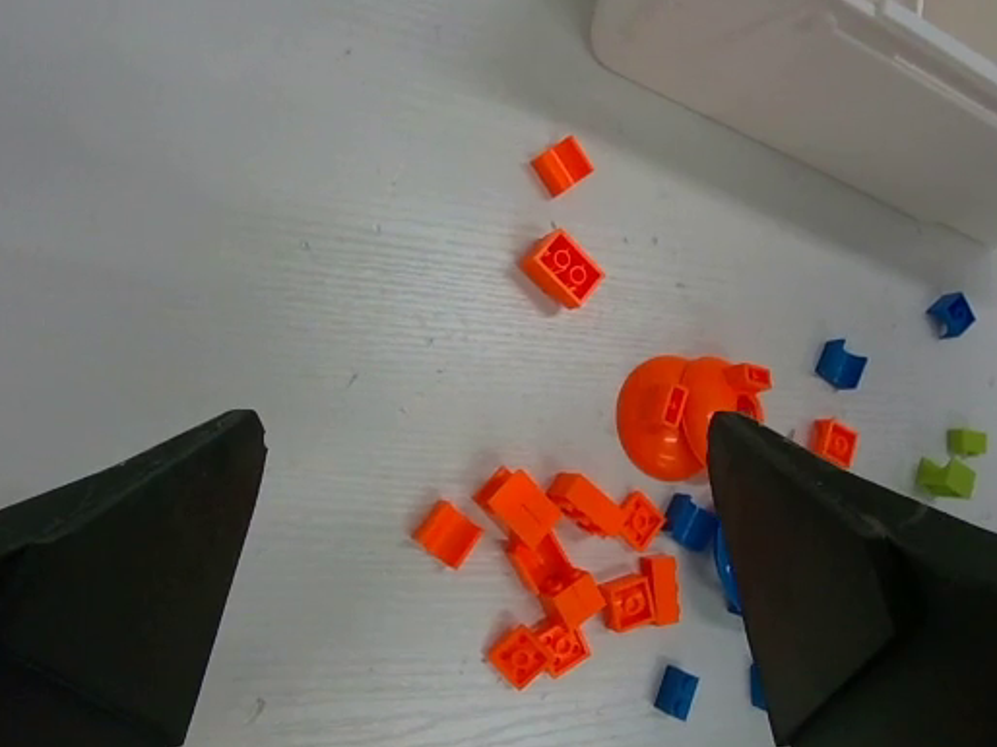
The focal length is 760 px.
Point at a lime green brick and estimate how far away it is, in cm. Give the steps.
Position in the image: (953, 480)
Endpoints: (918, 477), (974, 480)
Size in pixels = √((974 - 918)² + (480 - 477)²) = 56 px
Real size ≈ 2.3 cm
Distance = focal length × real size / size in pixels = 760 × 2.3 / 56 = 31.2 cm
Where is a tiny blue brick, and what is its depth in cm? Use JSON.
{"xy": [677, 691], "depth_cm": 26.8}
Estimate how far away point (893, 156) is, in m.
0.299
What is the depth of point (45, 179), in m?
0.215
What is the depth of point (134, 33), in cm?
22.9
